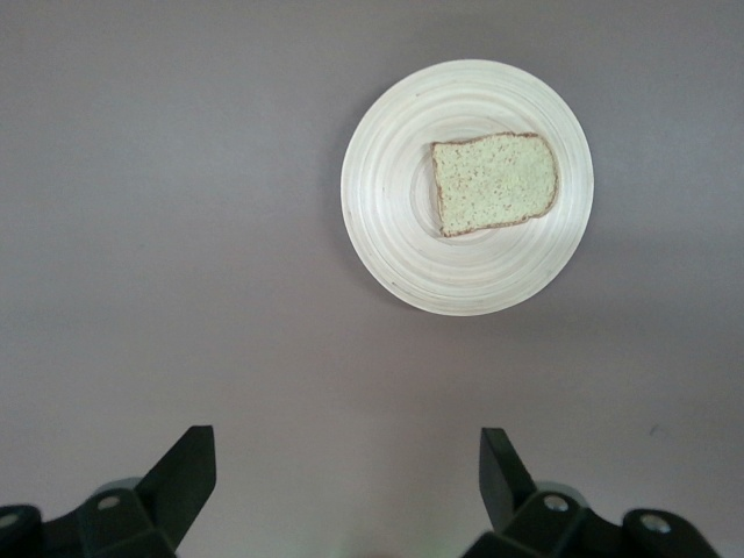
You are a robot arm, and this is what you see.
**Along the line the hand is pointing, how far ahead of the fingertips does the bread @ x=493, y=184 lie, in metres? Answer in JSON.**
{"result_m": 0.393}

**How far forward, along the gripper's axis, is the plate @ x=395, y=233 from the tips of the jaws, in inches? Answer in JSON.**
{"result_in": 16.3}

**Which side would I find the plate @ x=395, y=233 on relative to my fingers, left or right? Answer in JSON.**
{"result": "right"}

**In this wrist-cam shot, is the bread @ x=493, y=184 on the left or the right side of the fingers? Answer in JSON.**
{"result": "right"}

